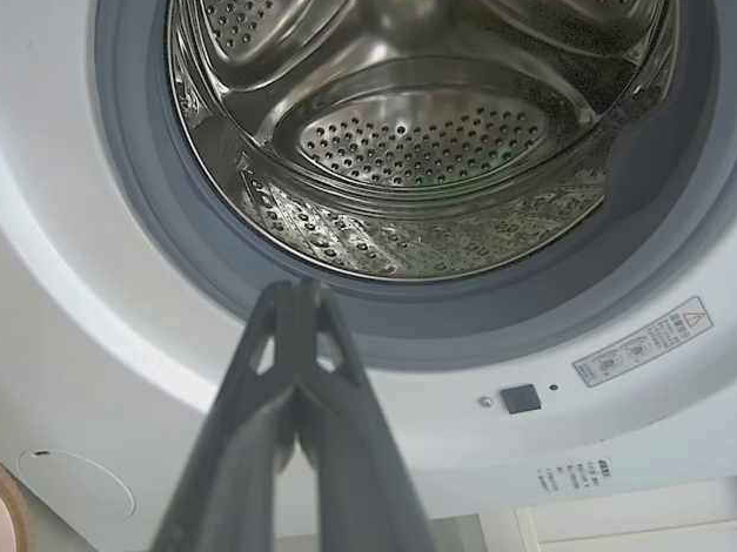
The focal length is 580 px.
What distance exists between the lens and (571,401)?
41.3cm

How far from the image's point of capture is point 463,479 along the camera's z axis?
442 mm

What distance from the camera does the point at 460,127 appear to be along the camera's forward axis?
707 mm

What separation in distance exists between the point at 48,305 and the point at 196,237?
12.0 cm

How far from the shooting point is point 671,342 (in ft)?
1.232

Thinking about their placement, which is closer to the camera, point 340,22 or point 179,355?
point 179,355

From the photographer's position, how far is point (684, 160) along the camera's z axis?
321 millimetres

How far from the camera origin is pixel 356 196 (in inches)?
29.63

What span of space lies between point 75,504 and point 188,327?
0.268 meters

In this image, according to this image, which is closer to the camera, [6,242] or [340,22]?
[6,242]

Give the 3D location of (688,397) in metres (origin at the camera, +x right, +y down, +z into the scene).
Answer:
(0.197, 0.075, 0.381)

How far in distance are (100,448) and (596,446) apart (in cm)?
38.4

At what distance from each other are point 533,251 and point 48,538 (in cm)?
53.6

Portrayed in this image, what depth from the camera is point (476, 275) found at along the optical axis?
1.429 feet

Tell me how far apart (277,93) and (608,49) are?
0.366 meters

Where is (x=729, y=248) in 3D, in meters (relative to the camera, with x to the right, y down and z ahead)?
(0.195, -0.015, 0.334)

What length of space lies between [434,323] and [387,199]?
1.218 feet

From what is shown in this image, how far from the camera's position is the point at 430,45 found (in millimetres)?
645

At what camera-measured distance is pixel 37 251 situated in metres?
0.363

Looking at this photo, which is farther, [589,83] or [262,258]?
[589,83]

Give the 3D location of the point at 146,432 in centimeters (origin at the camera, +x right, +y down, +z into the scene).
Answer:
(-17.7, 12.5, 44.9)
